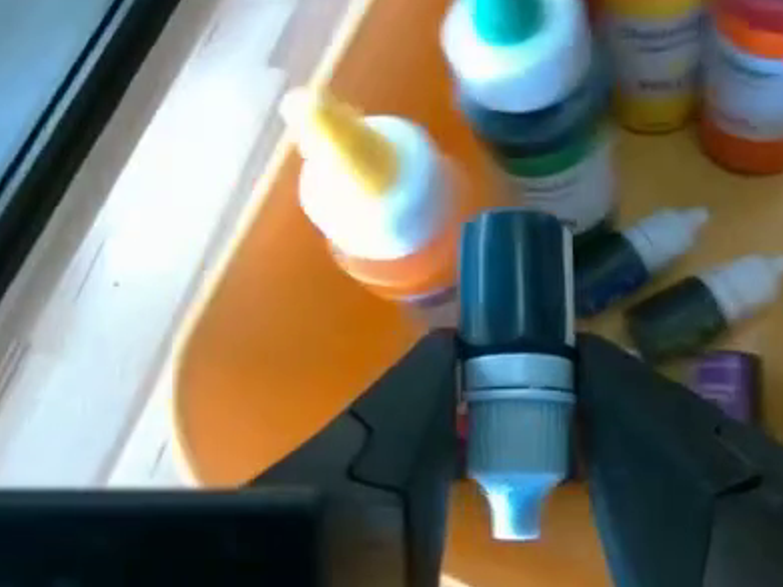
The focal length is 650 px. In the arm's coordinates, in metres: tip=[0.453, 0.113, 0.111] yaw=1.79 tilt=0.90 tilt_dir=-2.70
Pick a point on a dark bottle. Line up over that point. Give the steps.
Dark bottle: pixel (517, 337)
Spot straight below the gripper: (524, 363)
Offset right in the picture ≈ 0.002 m
Offset up in the picture ≈ -0.001 m
Picture right, in the arm's axes = (cos(yaw), sin(yaw)) = (cos(1.79), sin(1.79)) = (-0.217, 0.976)
Picture up, in the arm's axes = (-sin(yaw), cos(yaw)) = (-0.976, -0.217)
Move = offset right · picture right + offset up · picture up = 0.002 · (-0.217, 0.976) + (-0.001) · (-0.976, -0.217) = (0.001, 0.002) m
Target = tip + move = (0.453, 0.113) + (0.001, 0.002) = (0.454, 0.115) m
Length of the move = √(0.001² + 0.002²) = 0.002 m
Lined up to begin with (within 0.02 m)? 0.002 < 0.02, so yes
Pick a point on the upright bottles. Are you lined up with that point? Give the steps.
Upright bottles: pixel (661, 7)
Spot straight below the gripper: (524, 363)
Offset right in the picture ≈ 0.037 m
Offset up in the picture ≈ 0.102 m
Picture right, in the arm's axes = (cos(yaw), sin(yaw)) = (cos(1.79), sin(1.79)) = (-0.217, 0.976)
Picture up, in the arm's axes = (-sin(yaw), cos(yaw)) = (-0.976, -0.217)
Move = offset right · picture right + offset up · picture up = 0.037 · (-0.217, 0.976) + 0.102 · (-0.976, -0.217) = (-0.108, 0.014) m
Target = tip + move = (0.453, 0.113) + (-0.108, 0.014) = (0.345, 0.127) m
Length of the move = √((-0.108)² + 0.014²) = 0.109 m
Lined up (within 0.02 m)? 0.109 ≥ 0.02, so no
